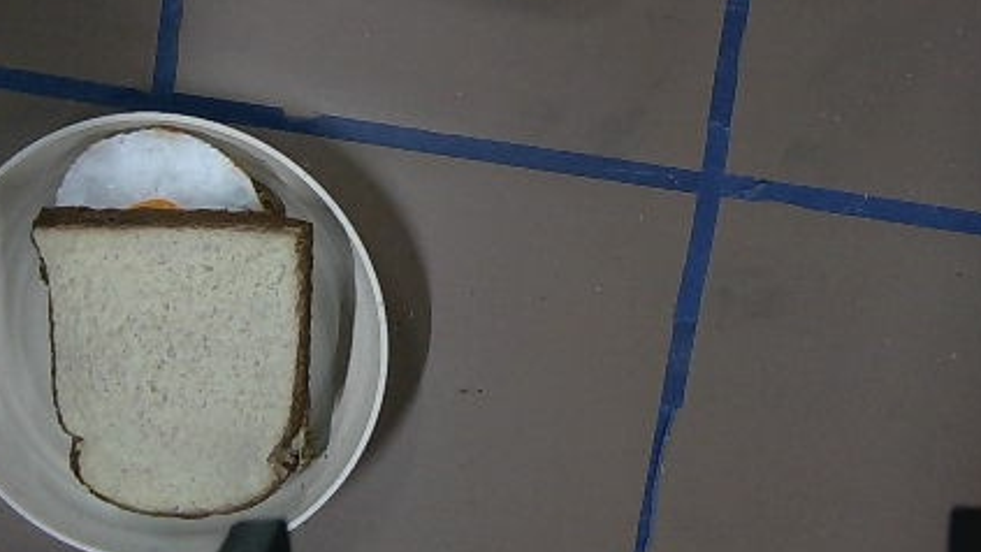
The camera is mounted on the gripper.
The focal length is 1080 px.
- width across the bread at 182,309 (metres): 0.107
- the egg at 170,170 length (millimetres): 73
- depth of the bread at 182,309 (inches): 17.6
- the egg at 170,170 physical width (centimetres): 3.3
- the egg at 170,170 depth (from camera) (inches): 18.2
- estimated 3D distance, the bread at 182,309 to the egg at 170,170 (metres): 0.060
